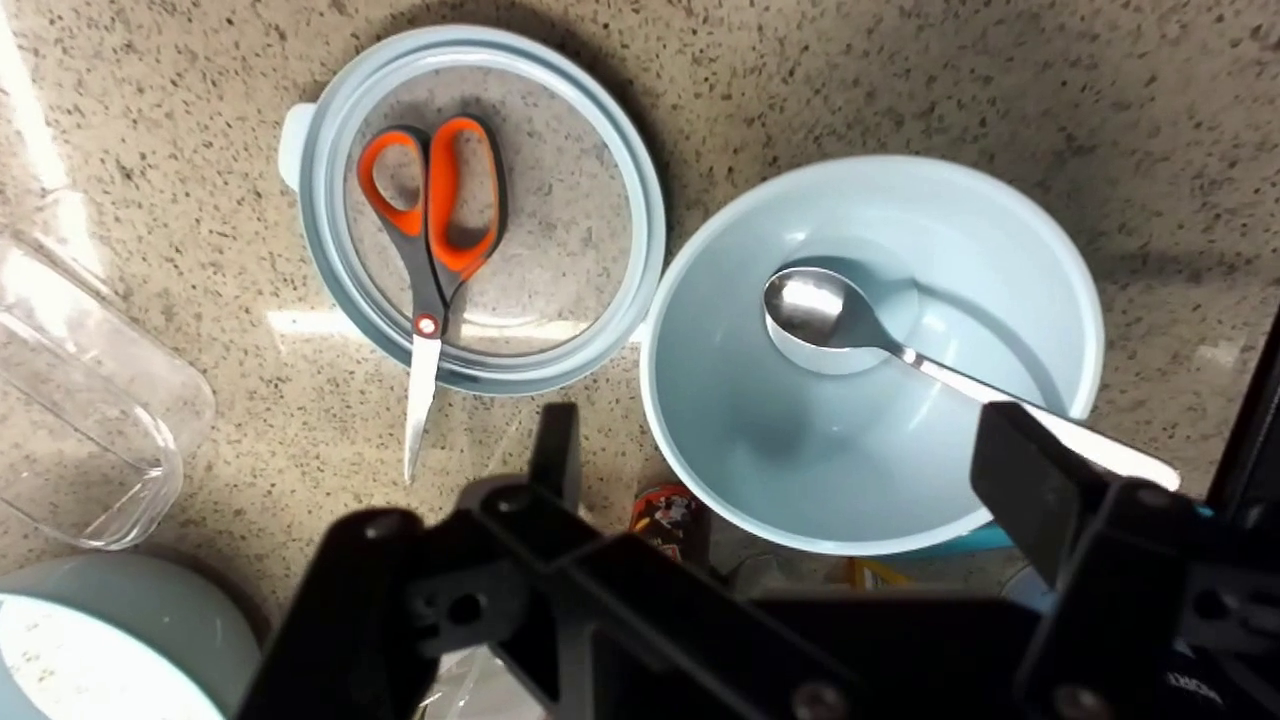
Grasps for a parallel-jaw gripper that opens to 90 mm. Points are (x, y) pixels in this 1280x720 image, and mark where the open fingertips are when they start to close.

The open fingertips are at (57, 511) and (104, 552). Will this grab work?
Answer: No

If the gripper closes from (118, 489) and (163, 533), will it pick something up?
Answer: Yes

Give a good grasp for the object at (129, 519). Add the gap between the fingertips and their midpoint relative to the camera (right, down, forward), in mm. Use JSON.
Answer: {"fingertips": [[128, 478], [180, 528]], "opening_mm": 43, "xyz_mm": [-303, 88, 453]}

